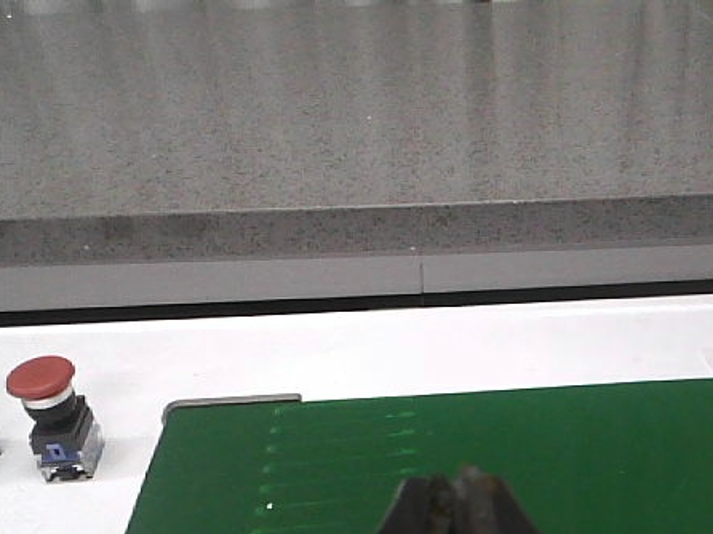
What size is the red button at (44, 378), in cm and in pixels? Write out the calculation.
True span: about 3.6 cm
Opposite edges: (8, 378), (71, 378)
Span in the image = 71 - 8 = 63 px
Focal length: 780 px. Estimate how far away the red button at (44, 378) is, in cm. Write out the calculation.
Distance from the camera = focal length * true span / span in the image = 780 * 3.6 / 63 = 44.6 cm
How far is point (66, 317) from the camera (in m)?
0.655
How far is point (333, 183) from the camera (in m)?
0.635
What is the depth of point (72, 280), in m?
0.633
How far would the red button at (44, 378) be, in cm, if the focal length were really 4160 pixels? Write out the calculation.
Distance from the camera = focal length * true span / span in the image = 4160 * 3.6 / 63 = 237.7 cm
